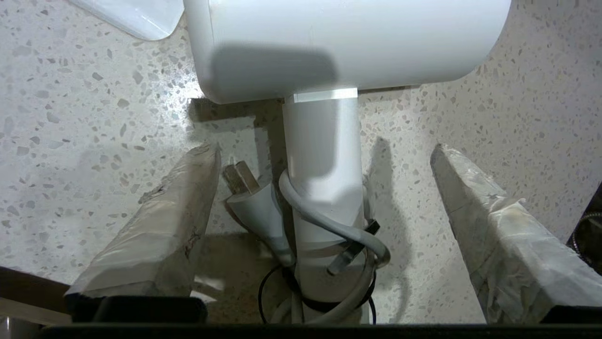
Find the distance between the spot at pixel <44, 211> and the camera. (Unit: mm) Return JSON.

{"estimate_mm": 140}

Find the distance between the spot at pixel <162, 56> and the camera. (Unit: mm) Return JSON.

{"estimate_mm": 141}

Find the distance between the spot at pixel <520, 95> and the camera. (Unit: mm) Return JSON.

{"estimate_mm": 199}

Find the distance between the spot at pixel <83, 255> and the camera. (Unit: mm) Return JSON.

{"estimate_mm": 148}

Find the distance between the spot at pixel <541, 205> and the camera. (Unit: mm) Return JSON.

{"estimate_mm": 220}

